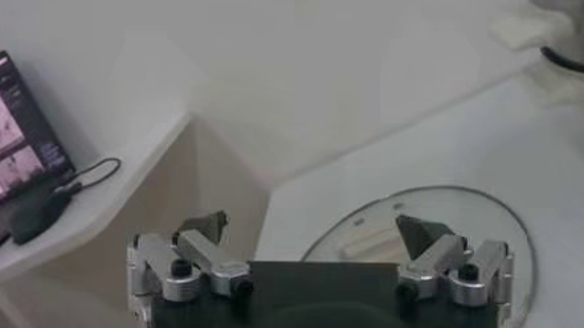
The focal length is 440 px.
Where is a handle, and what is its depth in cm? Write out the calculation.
Location: (530, 27)
Edges: (491, 32), (571, 19)
Apparent size = sqrt((571 - 491)^2 + (32 - 19)^2) = 81 px
True size: about 6.5 cm
Distance from the camera = focal length * true size / apparent size = 440 * 6.5 / 81 = 35.3 cm
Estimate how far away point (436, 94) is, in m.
0.738
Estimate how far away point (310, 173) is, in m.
0.792
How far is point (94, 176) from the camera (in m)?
0.693
